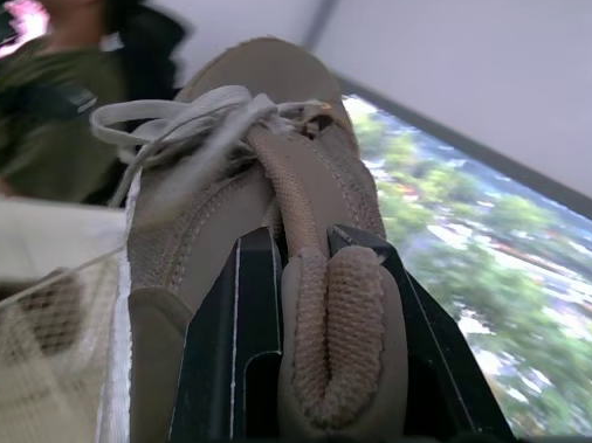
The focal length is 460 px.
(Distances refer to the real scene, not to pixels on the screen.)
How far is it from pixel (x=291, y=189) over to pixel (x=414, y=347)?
Around 49 mm.
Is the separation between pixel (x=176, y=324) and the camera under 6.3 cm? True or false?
False.
